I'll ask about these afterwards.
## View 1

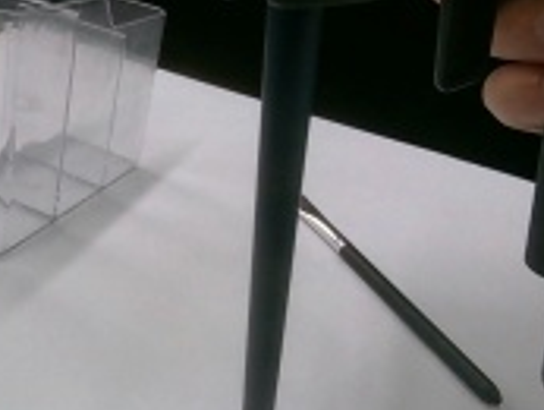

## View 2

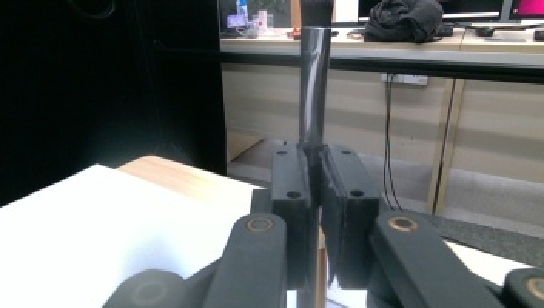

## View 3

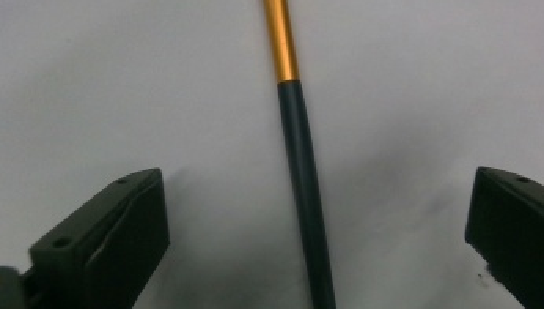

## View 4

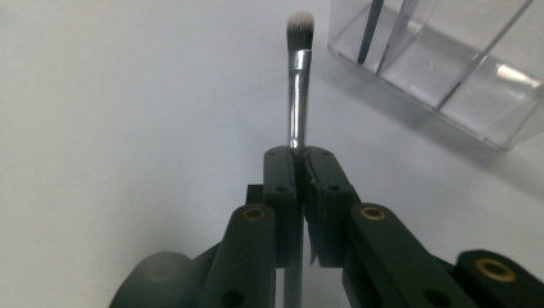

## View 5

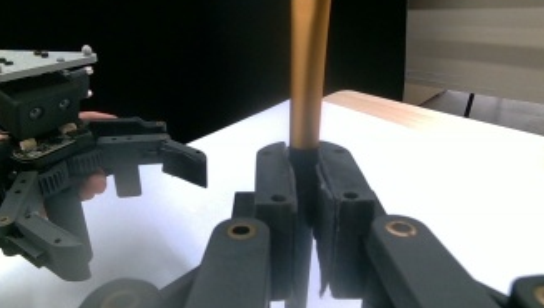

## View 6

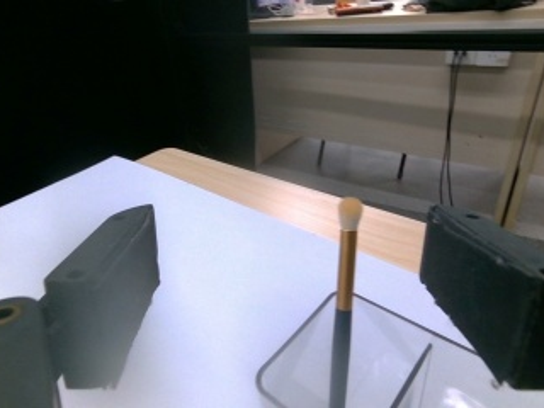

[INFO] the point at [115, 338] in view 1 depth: 24.1 centimetres.
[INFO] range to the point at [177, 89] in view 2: 145.4 centimetres.
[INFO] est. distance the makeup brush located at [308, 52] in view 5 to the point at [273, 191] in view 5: 3.3 centimetres.
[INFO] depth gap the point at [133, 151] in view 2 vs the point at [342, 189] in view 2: 147.6 centimetres.
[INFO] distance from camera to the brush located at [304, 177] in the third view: 10.4 centimetres.
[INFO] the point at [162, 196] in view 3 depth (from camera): 8.8 centimetres.
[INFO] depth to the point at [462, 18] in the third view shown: 11.7 centimetres.
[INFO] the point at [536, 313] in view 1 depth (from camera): 33.6 centimetres.
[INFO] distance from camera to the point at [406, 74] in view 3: 11.4 centimetres.
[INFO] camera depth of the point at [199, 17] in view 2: 128.4 centimetres.
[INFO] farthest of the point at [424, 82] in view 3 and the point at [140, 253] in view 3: The point at [424, 82] in view 3.
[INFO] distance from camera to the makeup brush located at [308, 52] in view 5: 8.4 centimetres.
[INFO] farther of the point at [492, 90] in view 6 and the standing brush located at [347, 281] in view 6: The point at [492, 90] in view 6.
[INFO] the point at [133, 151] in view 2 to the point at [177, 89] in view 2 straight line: 36.7 centimetres.
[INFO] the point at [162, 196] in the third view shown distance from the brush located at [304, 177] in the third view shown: 4.1 centimetres.
